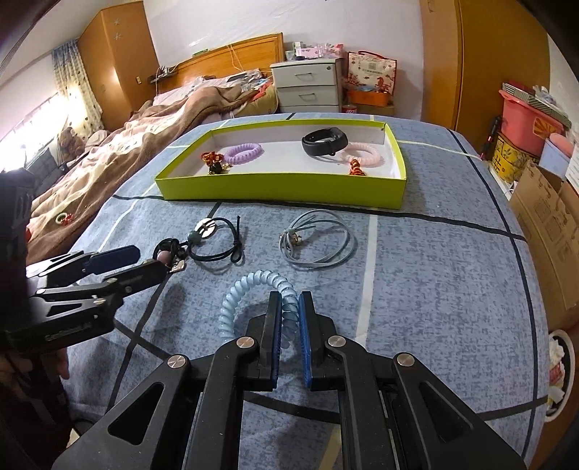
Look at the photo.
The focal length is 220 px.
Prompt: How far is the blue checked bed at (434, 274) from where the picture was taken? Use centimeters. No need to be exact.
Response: Around 13 centimeters.

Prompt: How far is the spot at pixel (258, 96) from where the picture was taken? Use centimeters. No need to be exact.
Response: Around 110 centimeters.

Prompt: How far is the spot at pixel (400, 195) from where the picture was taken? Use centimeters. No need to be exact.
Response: Around 17 centimeters.

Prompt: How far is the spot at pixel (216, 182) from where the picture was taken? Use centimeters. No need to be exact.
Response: Around 21 centimeters.

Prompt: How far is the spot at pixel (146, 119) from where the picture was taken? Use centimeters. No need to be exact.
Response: Around 114 centimeters.

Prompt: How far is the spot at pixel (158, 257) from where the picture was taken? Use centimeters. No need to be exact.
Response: Around 17 centimeters.

